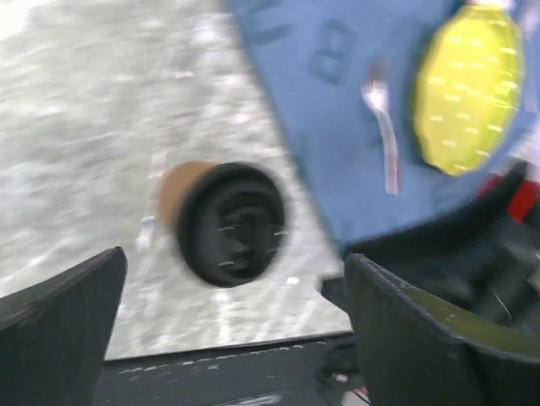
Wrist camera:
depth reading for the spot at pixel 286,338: 0.467 m
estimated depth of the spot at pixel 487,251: 0.177 m
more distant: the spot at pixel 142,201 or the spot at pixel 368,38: The spot at pixel 368,38
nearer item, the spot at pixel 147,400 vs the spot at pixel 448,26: The spot at pixel 147,400
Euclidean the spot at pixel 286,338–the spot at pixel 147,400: 0.166 m
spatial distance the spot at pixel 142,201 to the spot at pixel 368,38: 0.273 m
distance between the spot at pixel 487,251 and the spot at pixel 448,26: 0.367 m
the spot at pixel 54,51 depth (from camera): 0.271 m
